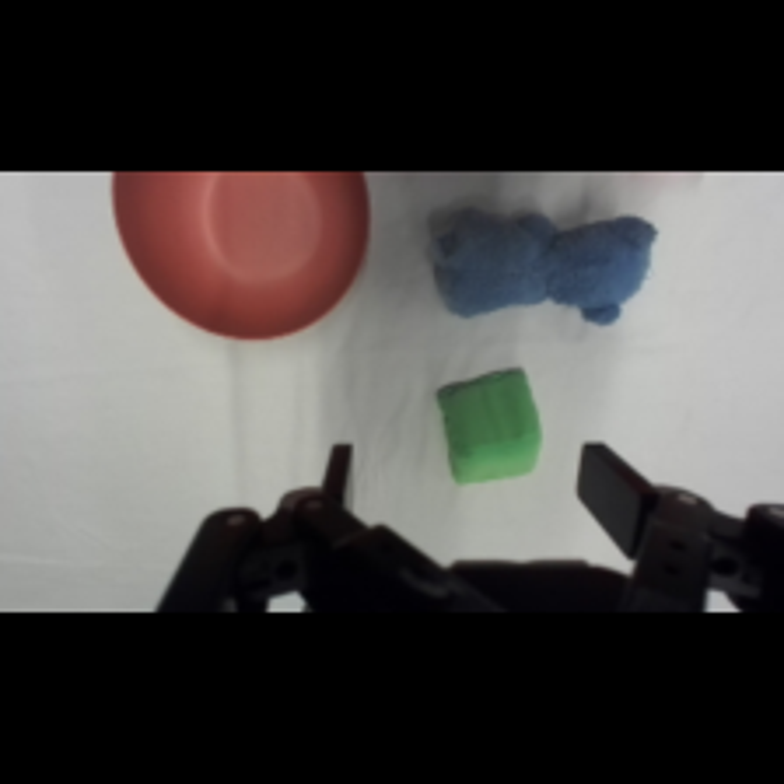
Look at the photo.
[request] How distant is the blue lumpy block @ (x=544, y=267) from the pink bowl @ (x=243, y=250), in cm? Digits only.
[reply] 24.3
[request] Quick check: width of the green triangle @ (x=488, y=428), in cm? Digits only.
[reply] 8.3
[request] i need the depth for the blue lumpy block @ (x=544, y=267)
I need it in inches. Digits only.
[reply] 12.3
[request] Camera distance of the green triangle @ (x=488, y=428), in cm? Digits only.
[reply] 37.0
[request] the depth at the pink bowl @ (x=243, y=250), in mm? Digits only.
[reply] 356
